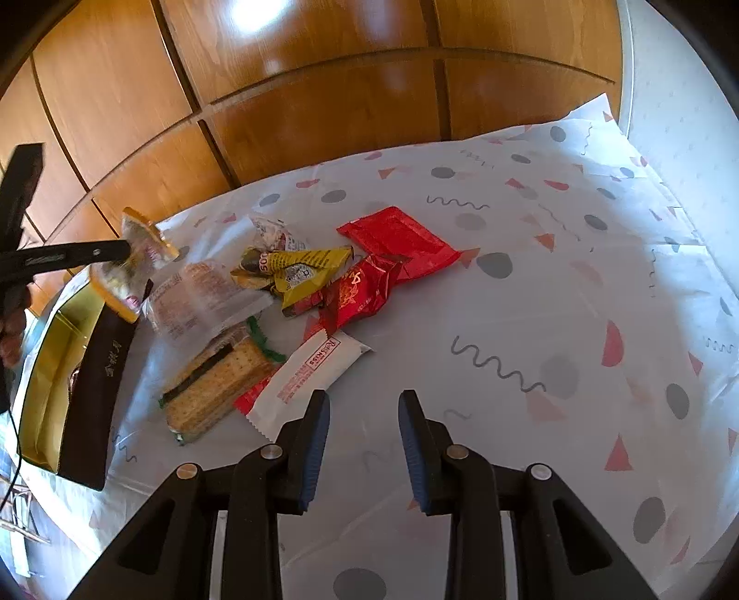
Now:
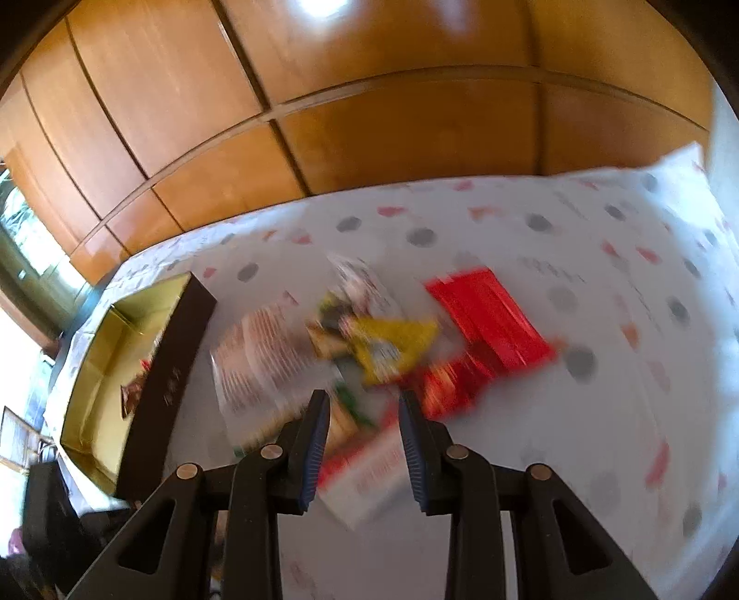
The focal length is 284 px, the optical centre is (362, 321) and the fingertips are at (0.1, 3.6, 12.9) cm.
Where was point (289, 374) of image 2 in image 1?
[221, 303]
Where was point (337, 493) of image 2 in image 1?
[263, 410]
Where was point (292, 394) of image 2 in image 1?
[225, 320]
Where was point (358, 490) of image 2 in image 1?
[282, 400]
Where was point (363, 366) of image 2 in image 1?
[282, 292]
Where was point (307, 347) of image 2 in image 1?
[234, 286]
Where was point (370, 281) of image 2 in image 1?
[286, 230]
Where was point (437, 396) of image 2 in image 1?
[350, 298]
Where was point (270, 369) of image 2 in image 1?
[205, 300]
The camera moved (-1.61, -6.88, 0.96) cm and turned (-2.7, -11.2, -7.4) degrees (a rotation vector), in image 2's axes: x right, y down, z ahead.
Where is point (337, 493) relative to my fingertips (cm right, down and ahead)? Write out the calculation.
In image 1: (263, 410)
Lens distortion: too large to triangulate
Estimated depth ≈ 15.7 cm
Right of the camera ≈ -1.6 cm
Down from the camera ≈ 11.0 cm
From the fingertips = (right, down, depth) − fingertips = (-1.6, 11.0, 15.7) − (0.1, 3.6, 12.9) = (-1.7, 7.4, 2.8) cm
Between the fingers? no
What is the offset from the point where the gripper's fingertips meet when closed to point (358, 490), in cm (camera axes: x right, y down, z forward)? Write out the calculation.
In image 1: (282, 400)
Lens distortion: too large to triangulate
Estimated depth ≈ 15.3 cm
Right of the camera ≈ -0.2 cm
Down from the camera ≈ 10.4 cm
From the fingertips = (right, down, depth) − fingertips = (-0.2, 10.4, 15.3) − (0.1, 3.6, 12.9) = (-0.3, 6.8, 2.4) cm
Between the fingers? no
